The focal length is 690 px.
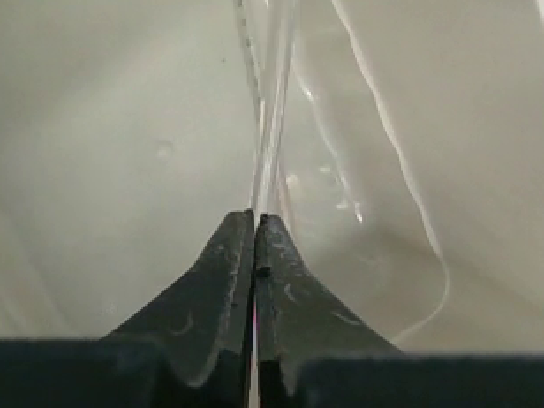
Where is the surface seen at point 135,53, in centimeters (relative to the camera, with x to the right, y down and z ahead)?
(-6.2, -6.8, 30.4)

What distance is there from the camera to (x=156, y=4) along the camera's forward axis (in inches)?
11.99

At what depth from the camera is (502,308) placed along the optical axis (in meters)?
0.312

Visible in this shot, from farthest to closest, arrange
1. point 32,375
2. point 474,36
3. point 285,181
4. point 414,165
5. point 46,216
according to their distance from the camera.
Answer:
1. point 285,181
2. point 414,165
3. point 46,216
4. point 474,36
5. point 32,375

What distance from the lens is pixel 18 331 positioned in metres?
0.270

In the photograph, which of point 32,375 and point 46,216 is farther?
point 46,216

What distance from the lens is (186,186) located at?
0.324 m

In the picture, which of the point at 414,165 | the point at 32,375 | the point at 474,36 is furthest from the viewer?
the point at 414,165

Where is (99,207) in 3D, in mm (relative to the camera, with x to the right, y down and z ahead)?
(-77, 1, 307)

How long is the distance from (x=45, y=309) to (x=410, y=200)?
174 mm

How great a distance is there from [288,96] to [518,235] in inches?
4.94

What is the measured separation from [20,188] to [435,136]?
0.178m

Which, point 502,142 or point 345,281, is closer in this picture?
point 502,142

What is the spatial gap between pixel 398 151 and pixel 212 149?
3.43 inches

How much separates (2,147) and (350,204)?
17.2 cm

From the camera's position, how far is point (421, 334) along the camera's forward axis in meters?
0.336

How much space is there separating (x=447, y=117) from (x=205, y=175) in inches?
4.53

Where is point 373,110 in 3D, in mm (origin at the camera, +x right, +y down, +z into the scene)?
(47, -44, 317)

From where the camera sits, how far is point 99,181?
30.6cm

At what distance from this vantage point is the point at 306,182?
349 millimetres

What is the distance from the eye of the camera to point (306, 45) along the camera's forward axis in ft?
1.075

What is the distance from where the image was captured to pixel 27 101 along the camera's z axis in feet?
0.943

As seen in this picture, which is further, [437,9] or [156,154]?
[156,154]
